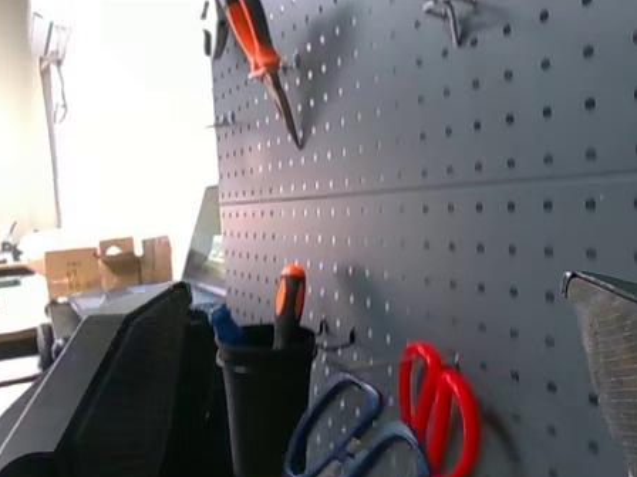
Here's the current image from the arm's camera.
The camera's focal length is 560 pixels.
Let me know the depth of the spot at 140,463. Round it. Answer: 8cm
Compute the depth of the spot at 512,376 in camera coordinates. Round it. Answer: 32cm
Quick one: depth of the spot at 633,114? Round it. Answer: 24cm
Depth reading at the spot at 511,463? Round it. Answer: 32cm
